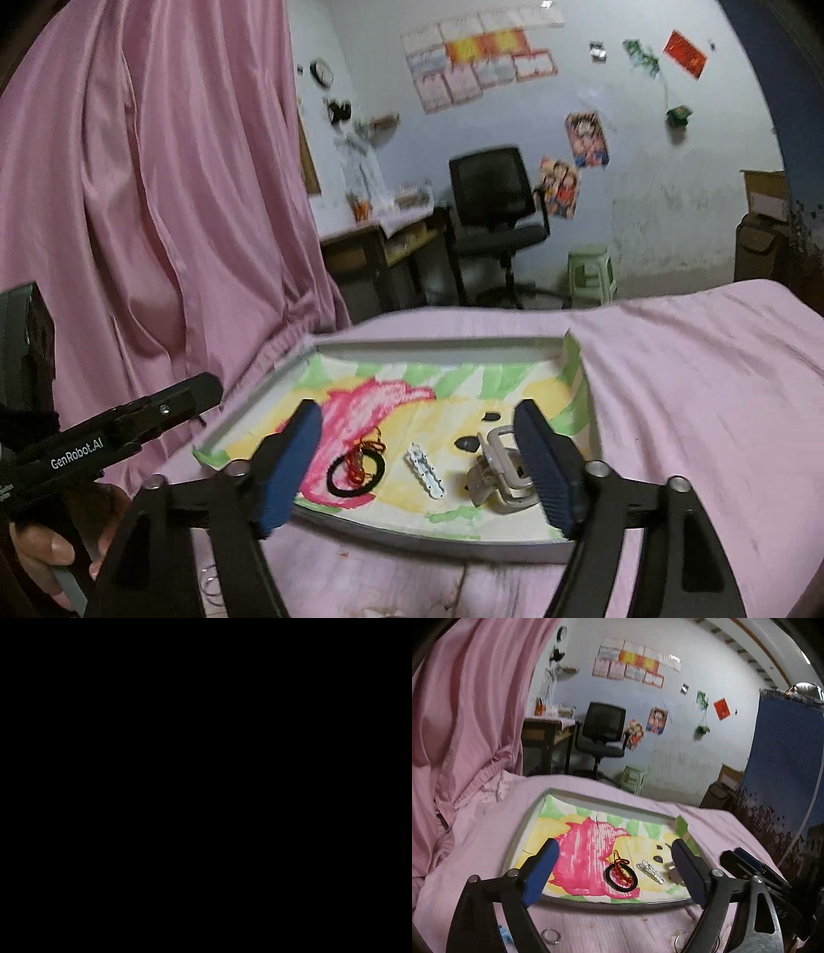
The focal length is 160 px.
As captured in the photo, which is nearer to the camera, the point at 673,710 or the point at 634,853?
the point at 634,853

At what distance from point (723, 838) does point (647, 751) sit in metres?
1.822

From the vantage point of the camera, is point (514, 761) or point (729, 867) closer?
point (729, 867)

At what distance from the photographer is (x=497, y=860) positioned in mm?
169

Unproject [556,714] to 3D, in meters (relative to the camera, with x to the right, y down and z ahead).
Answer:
(-0.562, -0.787, 1.275)

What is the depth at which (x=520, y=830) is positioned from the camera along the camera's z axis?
0.663 ft

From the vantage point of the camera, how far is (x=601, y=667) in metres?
1.498

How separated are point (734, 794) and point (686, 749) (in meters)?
1.139

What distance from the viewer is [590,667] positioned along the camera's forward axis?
4.841 ft

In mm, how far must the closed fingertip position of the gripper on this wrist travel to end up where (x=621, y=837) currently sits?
195

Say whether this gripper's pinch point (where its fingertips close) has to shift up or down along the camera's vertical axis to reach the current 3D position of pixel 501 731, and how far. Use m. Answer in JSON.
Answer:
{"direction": "up", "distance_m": 0.358}

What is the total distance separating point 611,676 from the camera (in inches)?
61.94

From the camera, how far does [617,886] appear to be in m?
0.201

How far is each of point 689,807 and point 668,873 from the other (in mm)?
412

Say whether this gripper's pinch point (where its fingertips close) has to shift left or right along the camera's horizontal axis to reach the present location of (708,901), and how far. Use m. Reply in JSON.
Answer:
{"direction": "right", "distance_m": 0.045}

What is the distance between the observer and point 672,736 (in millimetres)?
2017

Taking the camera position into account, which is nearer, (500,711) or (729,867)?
(729,867)

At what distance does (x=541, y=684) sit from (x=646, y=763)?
65.21 inches

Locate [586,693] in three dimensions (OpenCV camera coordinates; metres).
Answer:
(-0.360, -1.280, 1.639)

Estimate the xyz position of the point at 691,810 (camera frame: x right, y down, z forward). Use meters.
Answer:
(0.298, 0.052, 0.575)

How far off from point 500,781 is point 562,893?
1.959ft

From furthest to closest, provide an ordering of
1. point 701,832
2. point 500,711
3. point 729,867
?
point 500,711
point 701,832
point 729,867

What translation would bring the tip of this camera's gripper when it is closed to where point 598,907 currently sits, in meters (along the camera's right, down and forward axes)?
(-0.020, 0.095, 0.023)

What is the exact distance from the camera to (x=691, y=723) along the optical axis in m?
1.946

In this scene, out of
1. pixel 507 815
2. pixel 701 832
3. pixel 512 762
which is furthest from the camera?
pixel 512 762

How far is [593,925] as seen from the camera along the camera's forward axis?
141 mm

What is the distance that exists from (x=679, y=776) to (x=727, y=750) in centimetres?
108.8
